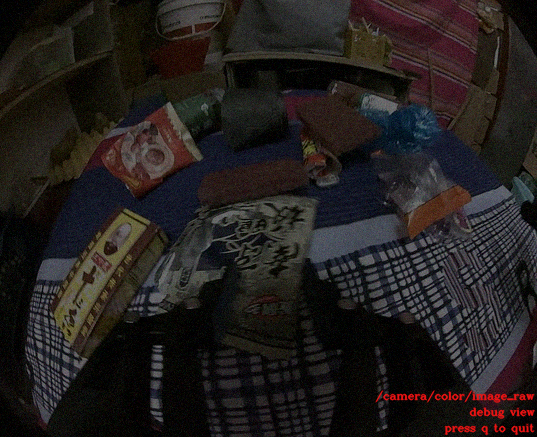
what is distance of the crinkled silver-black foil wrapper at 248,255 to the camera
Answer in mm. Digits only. 132
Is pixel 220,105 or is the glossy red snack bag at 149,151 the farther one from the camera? pixel 220,105
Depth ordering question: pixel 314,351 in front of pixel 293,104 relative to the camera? yes
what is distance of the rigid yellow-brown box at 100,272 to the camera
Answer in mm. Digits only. 109
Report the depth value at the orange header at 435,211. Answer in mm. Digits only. 123
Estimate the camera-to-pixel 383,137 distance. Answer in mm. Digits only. 179
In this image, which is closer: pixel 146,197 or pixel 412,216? pixel 412,216
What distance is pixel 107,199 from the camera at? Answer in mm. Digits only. 187
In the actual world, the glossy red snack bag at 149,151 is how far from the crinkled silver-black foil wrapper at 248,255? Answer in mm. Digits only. 159
